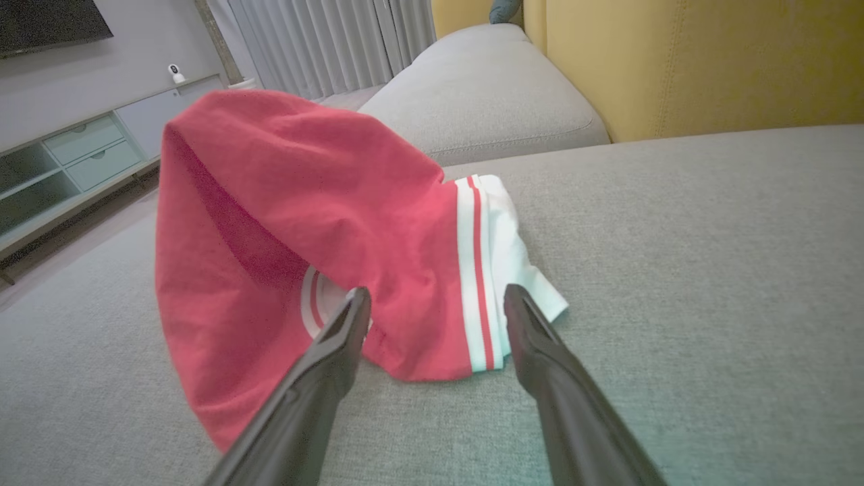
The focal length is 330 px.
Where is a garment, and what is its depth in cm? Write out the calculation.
Position in the image: (304, 223)
Edge pixels: (156, 290), (503, 186)
Span in the image = sqrt((503 - 156)**2 + (290 - 186)**2) = 362 px
Actual span ~ 18.9 cm
Distance = focal length * actual span / span in the image = 330 * 18.9 / 362 = 17.2 cm
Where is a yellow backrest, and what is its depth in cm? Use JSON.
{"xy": [709, 60], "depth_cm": 37.2}
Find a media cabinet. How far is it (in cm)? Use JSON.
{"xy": [75, 168], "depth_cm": 166.4}
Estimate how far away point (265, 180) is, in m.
0.161
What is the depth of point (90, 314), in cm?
28.1
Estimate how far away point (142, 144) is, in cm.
200.7
